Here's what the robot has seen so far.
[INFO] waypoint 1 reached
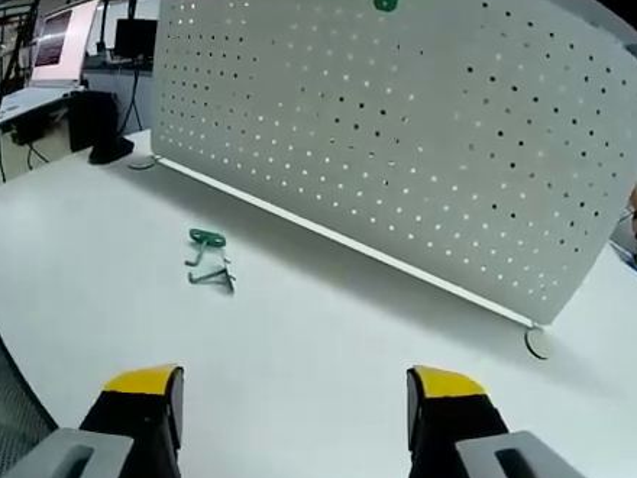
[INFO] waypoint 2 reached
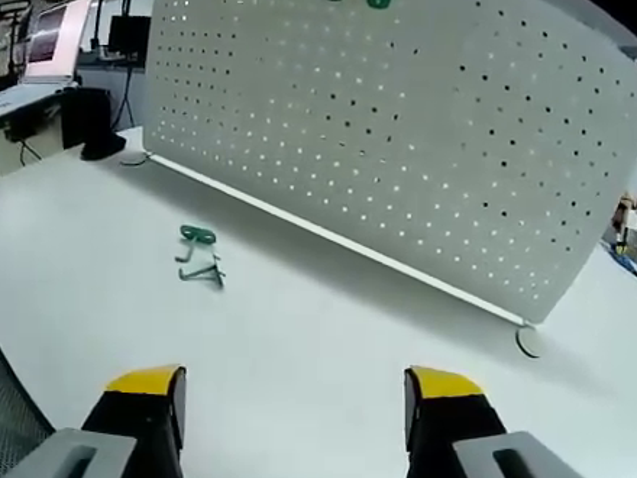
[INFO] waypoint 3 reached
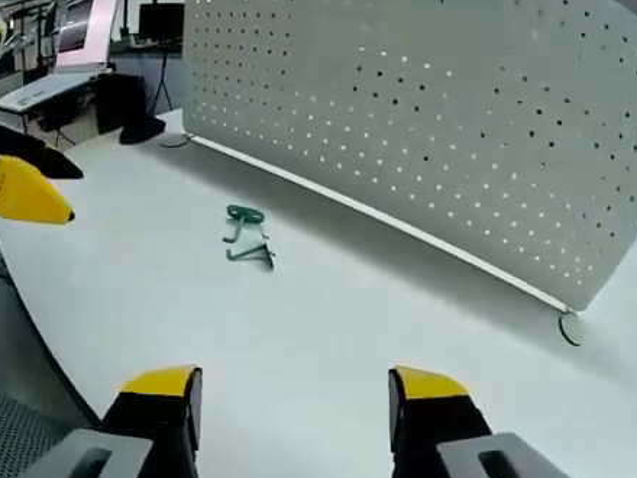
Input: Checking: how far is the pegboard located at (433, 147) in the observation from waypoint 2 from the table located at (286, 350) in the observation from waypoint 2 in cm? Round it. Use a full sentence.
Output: The pegboard located at (433, 147) in the observation from waypoint 2 and the table located at (286, 350) in the observation from waypoint 2 sit about 25 cm from each other.
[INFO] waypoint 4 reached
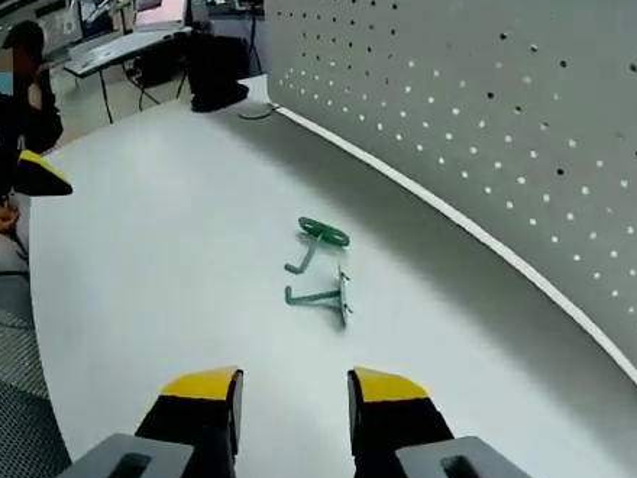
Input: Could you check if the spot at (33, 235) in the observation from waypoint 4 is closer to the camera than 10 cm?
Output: No.
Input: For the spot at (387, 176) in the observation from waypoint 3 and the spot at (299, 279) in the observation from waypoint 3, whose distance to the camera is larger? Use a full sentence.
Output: Depth comparison of the spot at (387, 176) in the observation from waypoint 3 and the spot at (299, 279) in the observation from waypoint 3: the farther is the spot at (387, 176) in the observation from waypoint 3.
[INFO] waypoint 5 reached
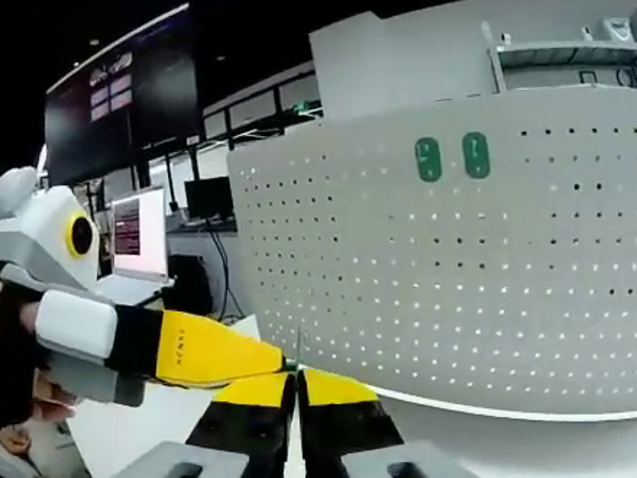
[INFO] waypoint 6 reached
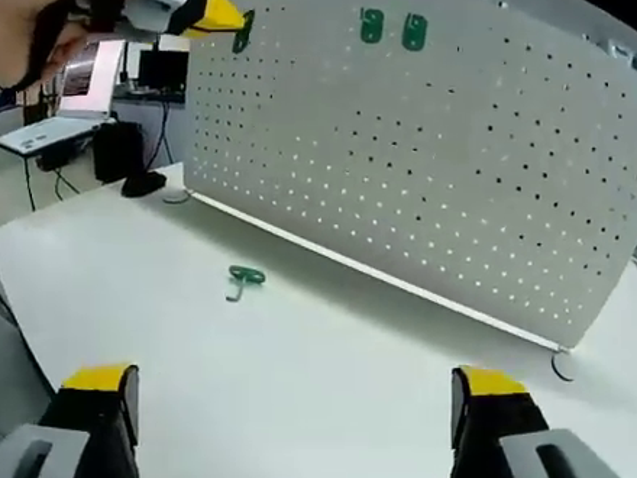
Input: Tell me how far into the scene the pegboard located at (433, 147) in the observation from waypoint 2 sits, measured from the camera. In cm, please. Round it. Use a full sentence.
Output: The pegboard located at (433, 147) in the observation from waypoint 2 has a depth from the camera of 30 cm.
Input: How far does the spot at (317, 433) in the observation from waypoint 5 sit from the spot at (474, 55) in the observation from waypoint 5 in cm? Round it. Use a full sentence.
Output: A string stretched from the spot at (474, 55) in the observation from waypoint 5 to the spot at (317, 433) in the observation from waypoint 5 would measure 298 cm.
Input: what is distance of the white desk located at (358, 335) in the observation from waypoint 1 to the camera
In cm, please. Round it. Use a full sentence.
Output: The camera sees the white desk located at (358, 335) in the observation from waypoint 1 at a depth of 28 cm.
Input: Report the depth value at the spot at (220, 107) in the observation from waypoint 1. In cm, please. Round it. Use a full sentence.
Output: The distance between the lens and the spot at (220, 107) in the observation from waypoint 1 is 39 cm.
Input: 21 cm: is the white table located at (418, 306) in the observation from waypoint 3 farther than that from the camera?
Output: Yes.
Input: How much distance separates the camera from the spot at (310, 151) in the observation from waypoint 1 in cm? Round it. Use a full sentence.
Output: The distance between the camera and the spot at (310, 151) in the observation from waypoint 1 comes out to 37 cm.
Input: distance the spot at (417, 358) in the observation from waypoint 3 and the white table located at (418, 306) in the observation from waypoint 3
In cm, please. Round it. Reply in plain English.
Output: Straight-line distance, the spot at (417, 358) in the observation from waypoint 3 to the white table located at (418, 306) in the observation from waypoint 3: 6 cm.
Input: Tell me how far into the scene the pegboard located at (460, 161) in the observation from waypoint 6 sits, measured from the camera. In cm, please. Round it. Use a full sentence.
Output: Seen from the camera, the pegboard located at (460, 161) in the observation from waypoint 6 lies at a depth of 31 cm.
